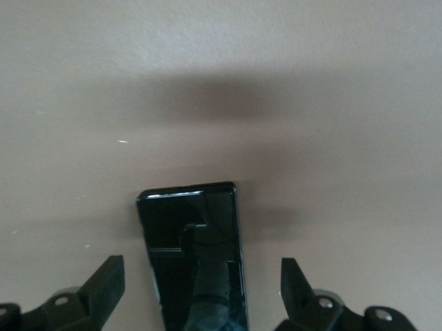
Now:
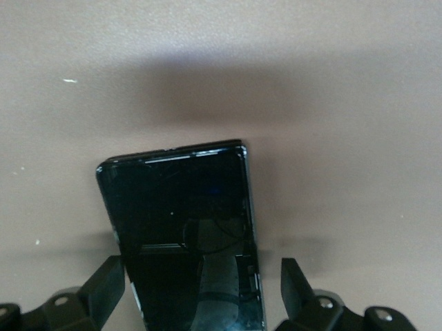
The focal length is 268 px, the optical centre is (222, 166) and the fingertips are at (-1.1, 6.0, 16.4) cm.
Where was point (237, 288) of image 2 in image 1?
[228, 291]
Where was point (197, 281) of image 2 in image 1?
[192, 283]
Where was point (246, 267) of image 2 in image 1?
[236, 272]
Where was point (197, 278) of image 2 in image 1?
[192, 282]
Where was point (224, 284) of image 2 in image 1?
[216, 287]
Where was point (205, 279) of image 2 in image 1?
[198, 283]
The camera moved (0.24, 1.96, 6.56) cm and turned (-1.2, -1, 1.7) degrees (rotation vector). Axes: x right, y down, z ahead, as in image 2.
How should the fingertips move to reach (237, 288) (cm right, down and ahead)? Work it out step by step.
Match in image 1: (228, 291)
Lens distortion: small
Without the rotation = (228, 291) rotated by (1.2, 1, -1.7) degrees = (236, 284)
Parallax in y = 284 - 288 = -4 px, too small to triangulate
Depth by eye ~ 14.9 cm
Right of the camera = (x - centre x) * depth / focal length = (237 - 222) * 14.9 / 268 = 0.8 cm
Down from the camera = (y - centre y) * depth / focal length = (288 - 166) * 14.9 / 268 = 6.8 cm
Offset = (right, down, depth) - fingertips = (0.8, 6.8, 14.9) - (-1.1, 6.0, 16.4) = (1.9, 0.8, -1.5) cm
Between the fingers? yes
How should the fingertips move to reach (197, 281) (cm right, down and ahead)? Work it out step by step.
Match in image 1: (192, 283)
Lens distortion: small
Without the rotation = (192, 283) rotated by (1.2, 1, -1.7) degrees = (200, 277)
Parallax in y = 277 - 281 = -4 px, too small to triangulate
Depth by eye ~ 14.6 cm
Right of the camera = (x - centre x) * depth / focal length = (197 - 222) * 14.6 / 268 = -1.4 cm
Down from the camera = (y - centre y) * depth / focal length = (281 - 166) * 14.6 / 268 = 6.3 cm
Offset = (right, down, depth) - fingertips = (-1.4, 6.3, 14.6) - (-1.1, 6.0, 16.4) = (-0.3, 0.3, -1.8) cm
Between the fingers? yes
